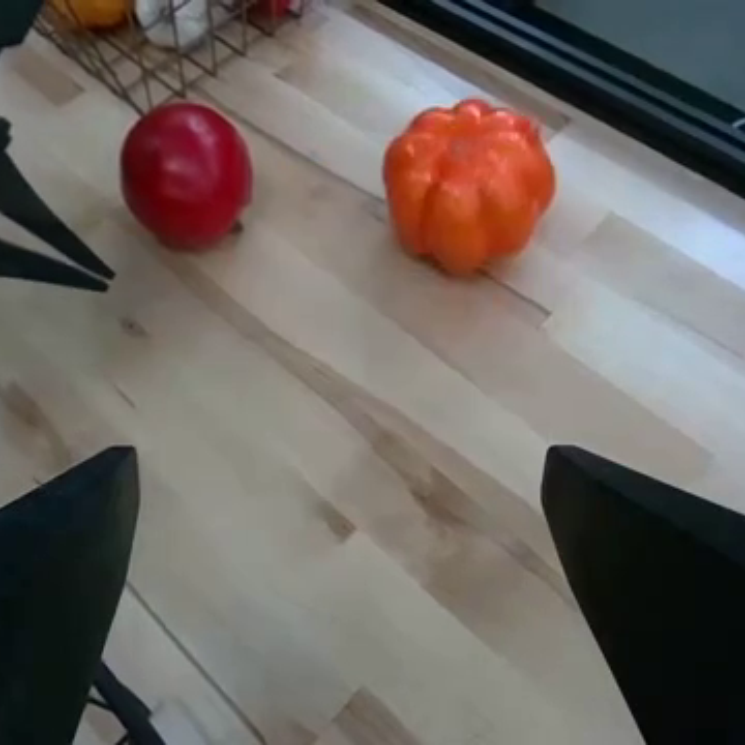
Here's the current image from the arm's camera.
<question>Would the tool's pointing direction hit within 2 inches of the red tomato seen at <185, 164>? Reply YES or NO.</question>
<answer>NO</answer>
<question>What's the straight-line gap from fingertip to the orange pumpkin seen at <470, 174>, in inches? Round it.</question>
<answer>around 9 inches</answer>
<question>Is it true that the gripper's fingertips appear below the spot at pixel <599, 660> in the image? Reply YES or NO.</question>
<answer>NO</answer>
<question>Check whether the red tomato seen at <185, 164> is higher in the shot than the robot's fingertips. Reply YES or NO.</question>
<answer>YES</answer>
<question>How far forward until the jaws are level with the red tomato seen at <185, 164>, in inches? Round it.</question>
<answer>around 10 inches</answer>
